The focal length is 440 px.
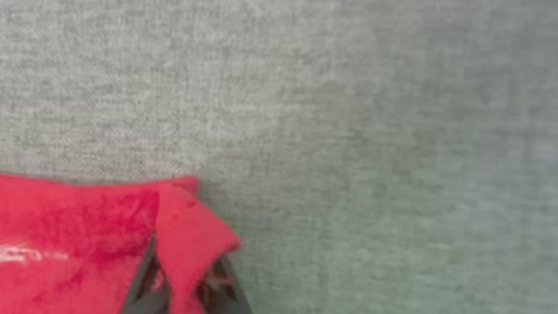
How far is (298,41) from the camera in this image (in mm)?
98

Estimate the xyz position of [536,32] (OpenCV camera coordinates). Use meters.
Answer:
(0.049, -0.024, 0.099)

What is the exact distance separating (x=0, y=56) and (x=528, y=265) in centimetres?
12.5

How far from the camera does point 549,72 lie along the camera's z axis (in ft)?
0.322

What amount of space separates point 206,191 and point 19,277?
4.9cm

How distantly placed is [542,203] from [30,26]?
4.61 inches

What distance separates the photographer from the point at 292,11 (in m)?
0.098

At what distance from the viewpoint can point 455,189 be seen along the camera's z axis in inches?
3.76

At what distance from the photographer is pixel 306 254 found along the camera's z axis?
0.093 metres

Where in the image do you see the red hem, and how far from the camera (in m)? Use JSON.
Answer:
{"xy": [181, 224], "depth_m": 0.082}

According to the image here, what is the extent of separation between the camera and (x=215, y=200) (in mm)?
94

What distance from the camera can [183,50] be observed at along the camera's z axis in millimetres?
97

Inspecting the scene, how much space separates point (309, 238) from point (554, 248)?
4.7 centimetres

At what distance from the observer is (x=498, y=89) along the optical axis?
9.8 cm

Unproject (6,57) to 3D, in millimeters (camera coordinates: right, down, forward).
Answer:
(-65, -25, 96)
